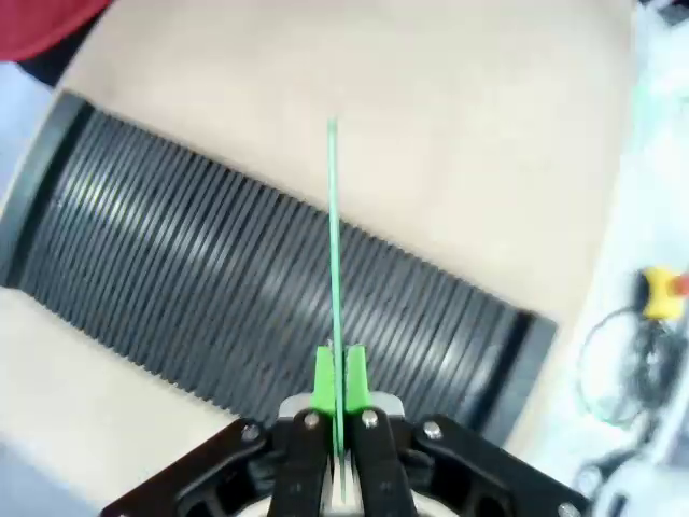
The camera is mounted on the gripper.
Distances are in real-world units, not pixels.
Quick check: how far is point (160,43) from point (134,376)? 31.0 centimeters.
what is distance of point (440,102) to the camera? 33.9 centimeters.
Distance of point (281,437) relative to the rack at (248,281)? 20.2 centimeters.
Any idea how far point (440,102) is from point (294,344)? 25.3 centimeters.
